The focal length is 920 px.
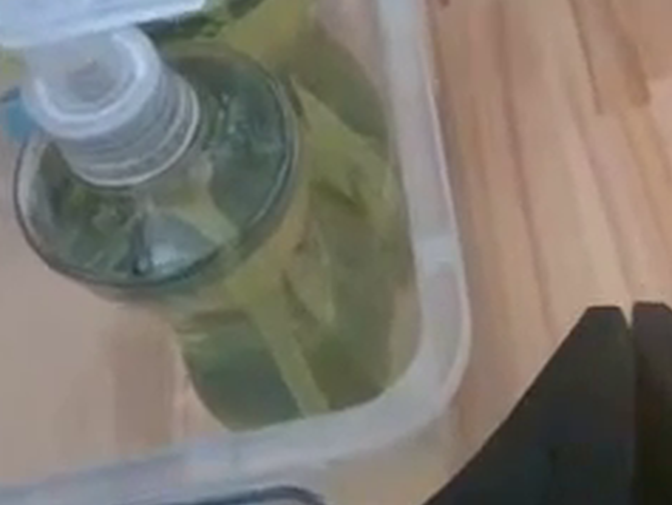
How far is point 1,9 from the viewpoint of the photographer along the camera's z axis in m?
0.17

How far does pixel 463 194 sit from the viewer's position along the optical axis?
1.345ft

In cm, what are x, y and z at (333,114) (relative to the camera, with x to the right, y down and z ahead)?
(0.0, -4.3, 29.0)

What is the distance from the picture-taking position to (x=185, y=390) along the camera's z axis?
15.95 inches

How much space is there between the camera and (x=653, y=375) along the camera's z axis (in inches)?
3.21

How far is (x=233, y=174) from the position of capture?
203mm

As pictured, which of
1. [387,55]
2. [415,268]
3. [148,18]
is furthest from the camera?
[387,55]

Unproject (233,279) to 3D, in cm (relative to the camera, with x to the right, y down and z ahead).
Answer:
(-2.1, 0.6, 21.2)

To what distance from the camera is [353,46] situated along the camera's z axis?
30.0cm

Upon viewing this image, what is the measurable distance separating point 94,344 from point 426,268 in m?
0.23

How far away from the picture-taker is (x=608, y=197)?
39.2cm

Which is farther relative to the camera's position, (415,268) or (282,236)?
(415,268)

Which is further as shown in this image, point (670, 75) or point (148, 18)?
point (670, 75)

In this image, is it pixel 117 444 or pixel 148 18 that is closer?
pixel 148 18

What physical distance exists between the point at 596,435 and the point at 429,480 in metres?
0.30

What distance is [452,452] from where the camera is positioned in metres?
0.36

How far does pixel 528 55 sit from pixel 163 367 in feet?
0.71

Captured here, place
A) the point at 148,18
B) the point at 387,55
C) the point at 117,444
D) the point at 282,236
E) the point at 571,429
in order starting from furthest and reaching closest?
1. the point at 117,444
2. the point at 387,55
3. the point at 282,236
4. the point at 148,18
5. the point at 571,429

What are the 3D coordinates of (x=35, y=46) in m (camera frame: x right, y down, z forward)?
(-0.050, -0.036, 0.169)

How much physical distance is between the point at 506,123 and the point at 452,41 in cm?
5.6

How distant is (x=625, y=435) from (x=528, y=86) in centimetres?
37.3

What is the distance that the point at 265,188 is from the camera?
205 mm

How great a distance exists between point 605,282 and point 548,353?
0.128ft
